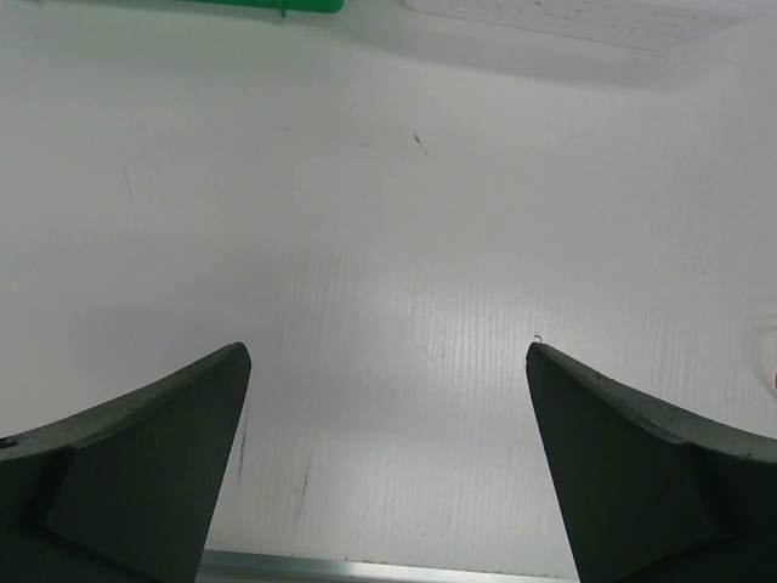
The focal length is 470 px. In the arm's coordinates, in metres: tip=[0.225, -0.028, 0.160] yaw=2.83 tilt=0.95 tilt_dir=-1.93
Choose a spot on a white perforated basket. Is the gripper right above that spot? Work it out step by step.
White perforated basket: at (657, 24)
Where the gripper would land: (360, 346)
Gap right in the picture ≈ 0.208 m
Gap up in the picture ≈ 0.222 m
Picture right, in the arm's axes = (cos(yaw), sin(yaw)) = (cos(2.83), sin(2.83)) = (-0.952, 0.307)
Picture up, in the arm's axes = (-sin(yaw), cos(yaw)) = (-0.307, -0.952)
Move = gap right * picture right + gap up * picture up = 0.208 * (-0.952, 0.307) + 0.222 * (-0.307, -0.952) = (-0.266, -0.147) m
New position = tip + move = (0.225, -0.028) + (-0.266, -0.147) = (-0.041, -0.175) m
Length of the move = sqrt((-0.266)^2 + (-0.147)^2) = 0.304 m
Lined up (within 0.02 m)? 0.304 >= 0.02, so no
